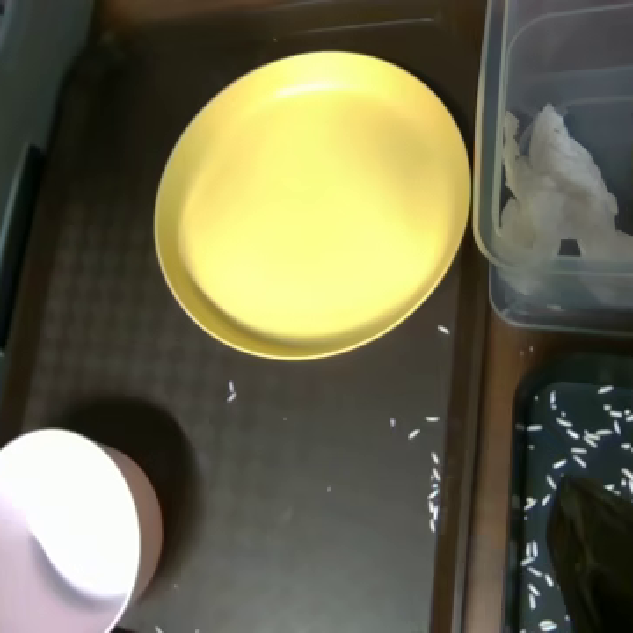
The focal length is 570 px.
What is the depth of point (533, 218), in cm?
27.6
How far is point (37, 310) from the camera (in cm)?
39.3
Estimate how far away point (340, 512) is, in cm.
30.1
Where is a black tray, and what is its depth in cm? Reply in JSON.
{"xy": [572, 378], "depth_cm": 27.6}
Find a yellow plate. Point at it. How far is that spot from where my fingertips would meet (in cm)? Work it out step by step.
Where the fingertips would meet: pixel (259, 523), depth ≈ 9.5 cm
Yellow plate: pixel (313, 196), depth ≈ 34.2 cm
Ahead = object depth - fingertip depth = 34.2 - 9.5 = 24.7 cm
Right of the fingertips ≈ 3.2 cm
Down from the fingertips ≈ -10.5 cm
Straight-line distance = √(ahead² + right² + down²) = √(24.7² + 3.2² + (-10.5)²) = 27.0 cm
